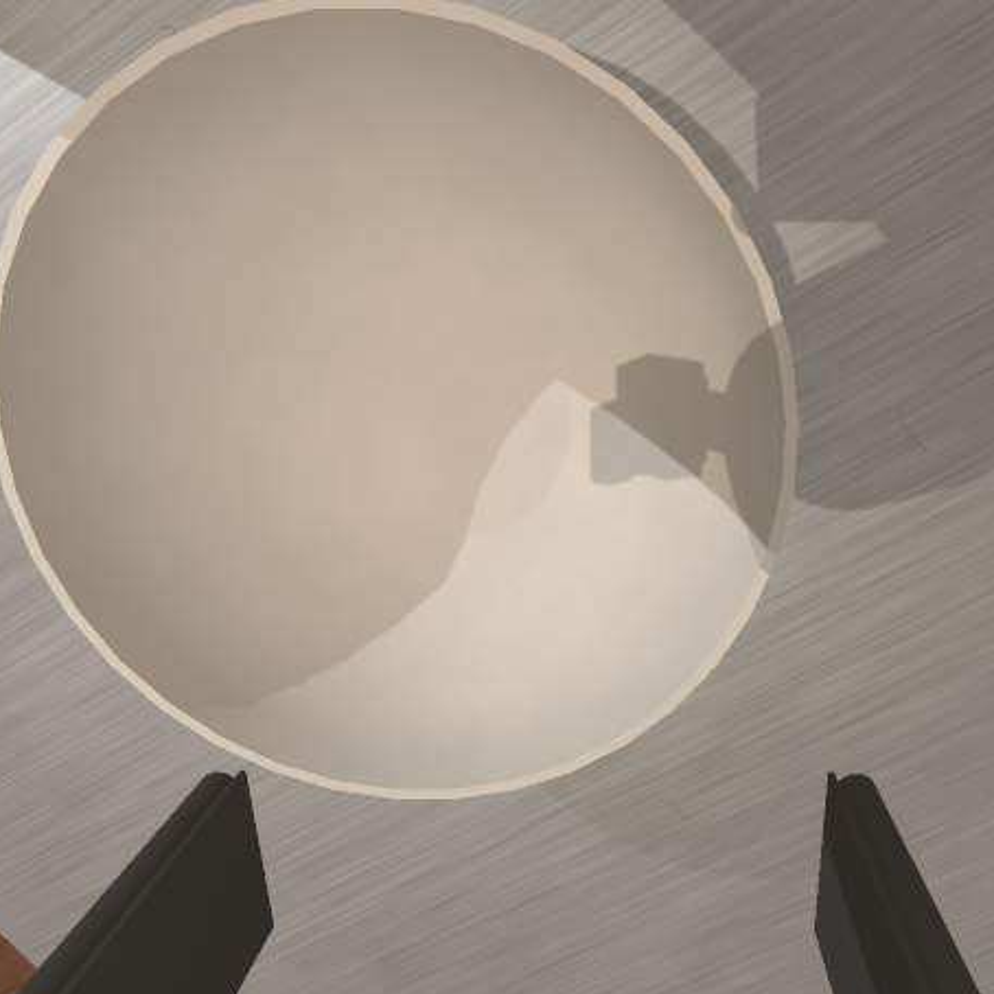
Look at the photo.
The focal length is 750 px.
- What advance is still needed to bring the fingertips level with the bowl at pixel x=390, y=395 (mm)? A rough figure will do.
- 157 millimetres or so.
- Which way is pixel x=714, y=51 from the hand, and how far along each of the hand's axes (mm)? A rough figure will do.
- I'd say 33 millimetres right, 121 millimetres up and 163 millimetres forward.
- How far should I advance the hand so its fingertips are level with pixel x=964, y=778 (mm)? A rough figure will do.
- About 163 millimetres.
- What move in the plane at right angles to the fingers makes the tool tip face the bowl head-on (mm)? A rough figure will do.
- Jog 61 millimetres left and 29 millimetres up.
